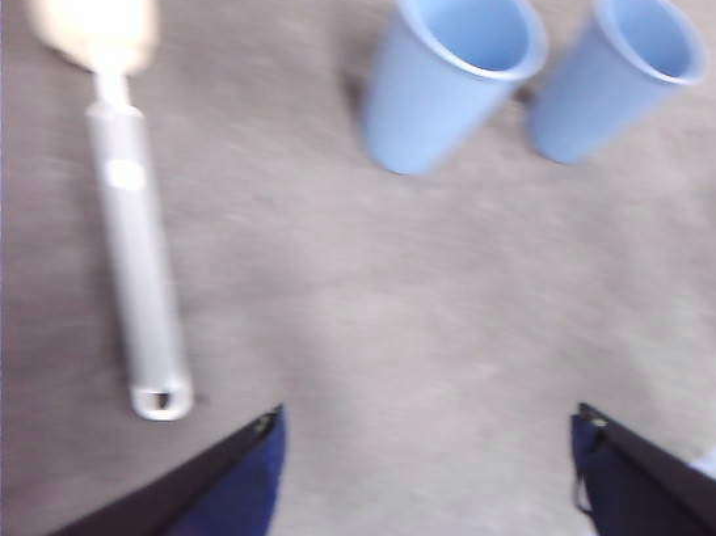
Query: In a horizontally mirrored copy of this shot, the grey handle sits on which side of the blue cup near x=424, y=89, left or right?
(A) left (B) right
Result: B
Query: Which is nearer to bumping into the bottom border of the picture: the blue cup or the grey handle?
(A) the blue cup (B) the grey handle
Result: B
Query: A box must be placed so both the blue cup and the grey handle are to its right in the image. Which one should it sit just beside, the grey handle or the blue cup?
(A) the grey handle (B) the blue cup
Result: A
